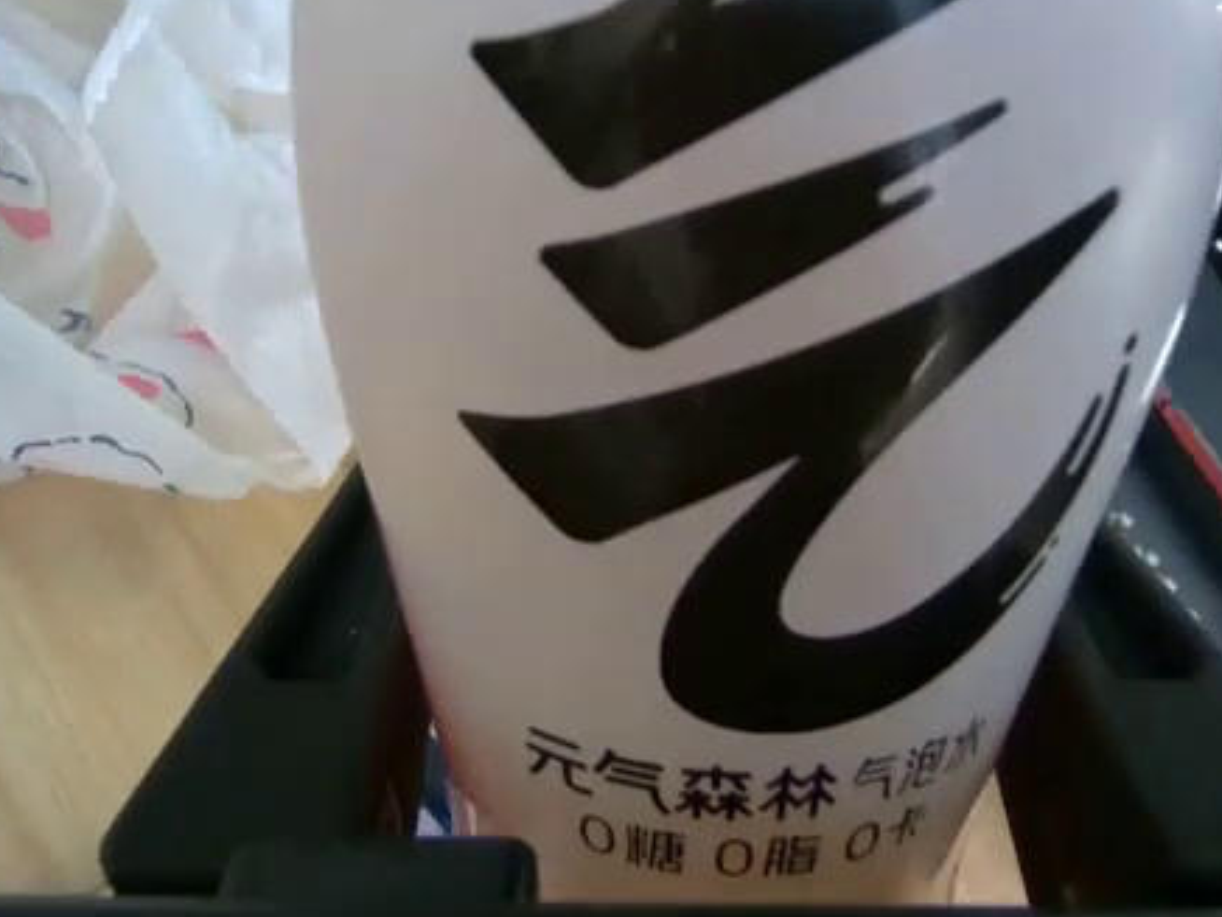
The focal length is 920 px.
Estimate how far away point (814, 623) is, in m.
0.066
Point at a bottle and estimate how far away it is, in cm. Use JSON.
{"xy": [760, 194], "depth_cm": 5.1}
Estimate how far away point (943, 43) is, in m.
0.048
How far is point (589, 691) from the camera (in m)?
0.071
